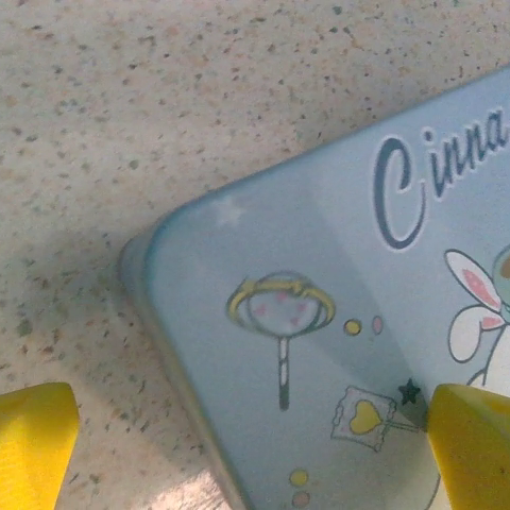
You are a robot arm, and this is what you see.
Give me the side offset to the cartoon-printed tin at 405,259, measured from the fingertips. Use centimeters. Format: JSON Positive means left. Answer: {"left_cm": -3.3}
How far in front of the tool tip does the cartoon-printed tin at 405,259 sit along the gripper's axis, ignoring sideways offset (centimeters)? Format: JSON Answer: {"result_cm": 1.3}
